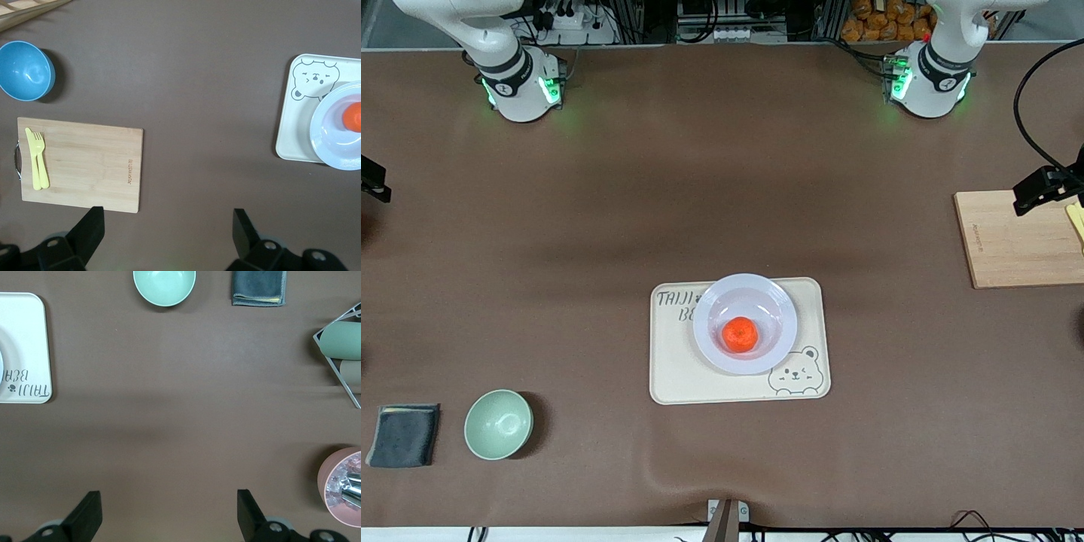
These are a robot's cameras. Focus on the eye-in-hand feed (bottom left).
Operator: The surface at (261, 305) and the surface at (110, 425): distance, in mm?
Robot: Best guess: 478mm.
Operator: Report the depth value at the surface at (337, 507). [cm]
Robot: It's roughly 56.2cm from the lens.
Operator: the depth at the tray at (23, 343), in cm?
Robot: 58.0cm.
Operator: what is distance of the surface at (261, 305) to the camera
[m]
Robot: The depth is 0.541m.
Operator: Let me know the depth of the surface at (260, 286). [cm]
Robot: Approximately 52.5cm.
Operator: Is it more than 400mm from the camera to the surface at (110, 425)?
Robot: Yes
